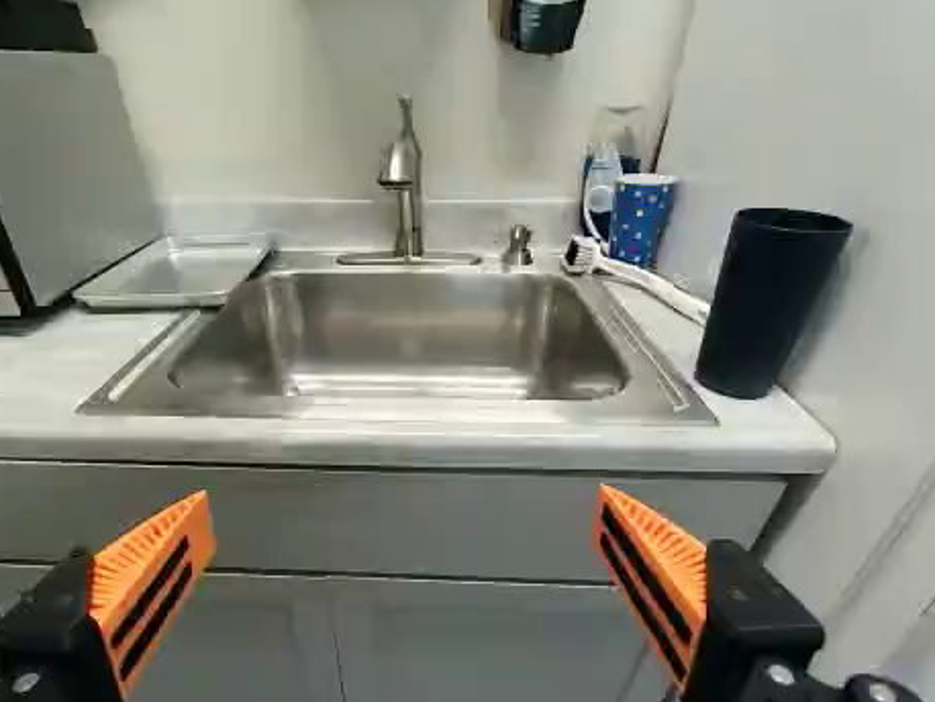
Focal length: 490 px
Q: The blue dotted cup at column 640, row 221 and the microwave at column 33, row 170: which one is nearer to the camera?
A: Going with the microwave.
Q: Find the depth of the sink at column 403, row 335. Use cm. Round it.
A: Estimated at 90 centimeters.
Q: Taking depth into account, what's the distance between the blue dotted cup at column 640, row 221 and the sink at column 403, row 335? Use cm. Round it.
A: Around 43 centimeters, point to point.
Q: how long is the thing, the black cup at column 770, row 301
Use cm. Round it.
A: 18 centimeters end to end.
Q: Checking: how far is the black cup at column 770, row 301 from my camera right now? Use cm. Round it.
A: Estimated at 44 centimeters.
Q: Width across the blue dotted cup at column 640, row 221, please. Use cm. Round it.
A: 8 centimeters wide.
